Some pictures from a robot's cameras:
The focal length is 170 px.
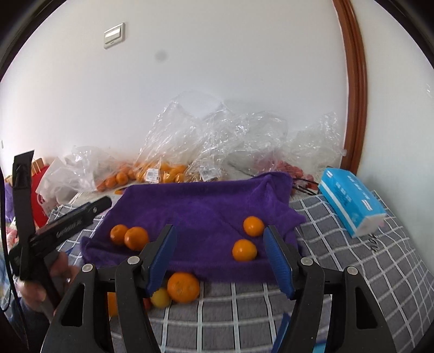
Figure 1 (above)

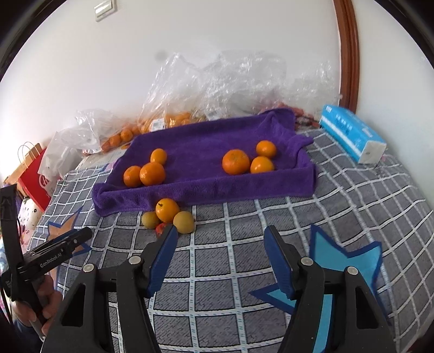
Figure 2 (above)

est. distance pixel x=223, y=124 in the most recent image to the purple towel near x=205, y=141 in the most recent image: 0.059 m
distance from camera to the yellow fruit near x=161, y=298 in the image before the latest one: 0.164 m
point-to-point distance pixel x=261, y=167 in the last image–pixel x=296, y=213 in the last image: 0.080 m
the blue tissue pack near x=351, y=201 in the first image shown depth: 0.228 m
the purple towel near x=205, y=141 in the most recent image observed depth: 0.351 m
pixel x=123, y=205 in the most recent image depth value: 0.228 m
